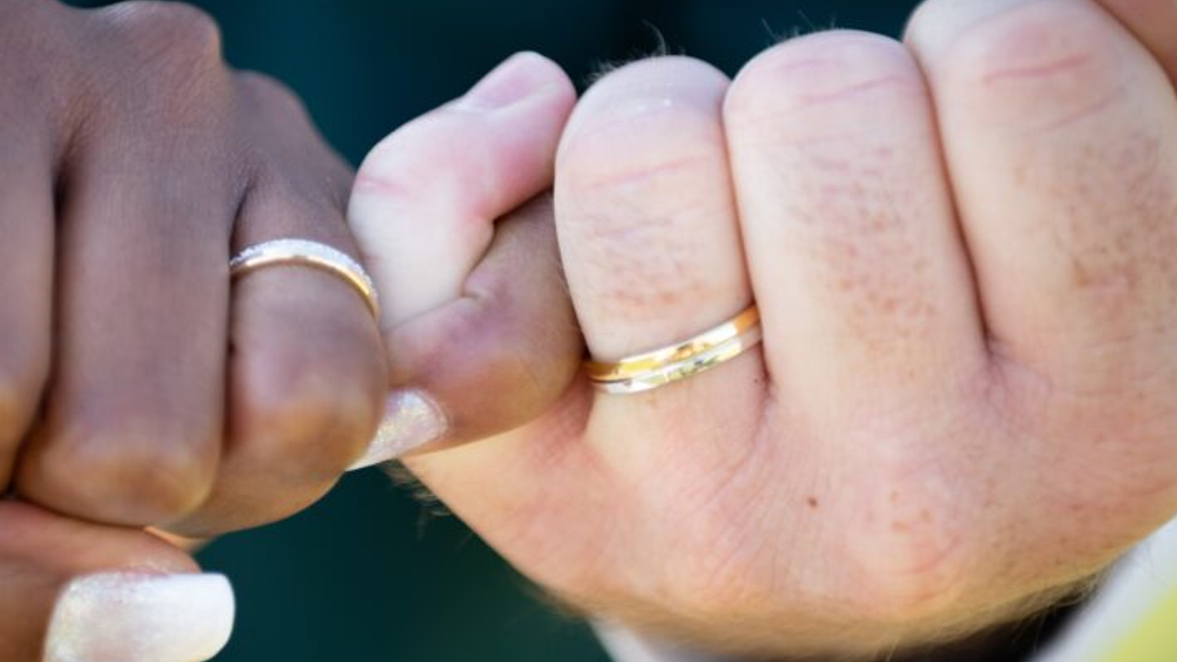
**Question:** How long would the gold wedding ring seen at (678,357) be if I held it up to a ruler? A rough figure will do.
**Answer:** About 19 mm.

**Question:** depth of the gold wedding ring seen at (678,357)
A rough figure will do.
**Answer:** Approximately 209 mm.

